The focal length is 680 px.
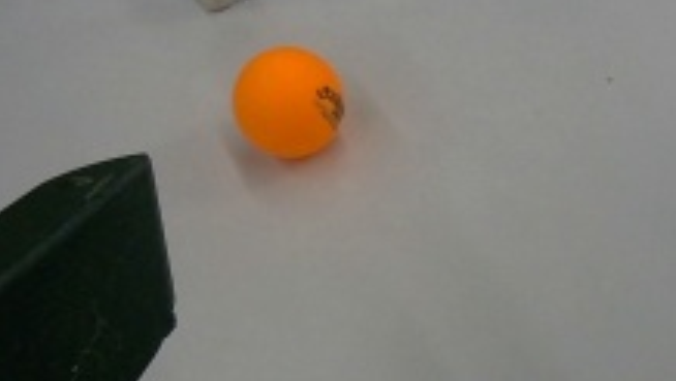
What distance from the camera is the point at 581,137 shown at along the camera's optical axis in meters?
0.252

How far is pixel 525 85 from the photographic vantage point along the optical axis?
0.895ft

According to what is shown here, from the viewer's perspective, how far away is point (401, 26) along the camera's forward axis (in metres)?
0.305

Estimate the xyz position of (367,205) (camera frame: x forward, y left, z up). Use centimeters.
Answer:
(24.5, -1.1, -0.6)

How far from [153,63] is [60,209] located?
0.791 ft

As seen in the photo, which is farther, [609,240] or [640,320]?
[609,240]

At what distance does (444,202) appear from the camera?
24.1 centimetres

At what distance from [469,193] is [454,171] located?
0.46 inches

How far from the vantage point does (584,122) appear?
0.840 feet

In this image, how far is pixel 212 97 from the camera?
0.949 ft

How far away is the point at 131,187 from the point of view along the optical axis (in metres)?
0.084

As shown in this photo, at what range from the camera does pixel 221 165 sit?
265 mm

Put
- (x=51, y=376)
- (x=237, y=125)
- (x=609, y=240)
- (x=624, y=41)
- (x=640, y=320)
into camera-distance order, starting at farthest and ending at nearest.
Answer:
(x=624, y=41), (x=237, y=125), (x=609, y=240), (x=640, y=320), (x=51, y=376)

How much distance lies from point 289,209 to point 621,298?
0.391 feet

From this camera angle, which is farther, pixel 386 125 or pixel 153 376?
pixel 386 125

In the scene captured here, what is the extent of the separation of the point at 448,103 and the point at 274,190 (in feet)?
0.255

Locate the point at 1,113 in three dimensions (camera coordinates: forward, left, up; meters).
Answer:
(0.298, 0.134, 0.031)

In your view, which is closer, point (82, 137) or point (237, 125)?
point (237, 125)

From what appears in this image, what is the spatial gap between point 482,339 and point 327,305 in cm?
5.1

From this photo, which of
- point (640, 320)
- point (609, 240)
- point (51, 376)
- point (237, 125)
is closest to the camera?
point (51, 376)

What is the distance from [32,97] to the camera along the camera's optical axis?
30.1cm

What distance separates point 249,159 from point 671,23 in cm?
19.6

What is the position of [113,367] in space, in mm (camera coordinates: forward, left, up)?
(80, 24, -20)
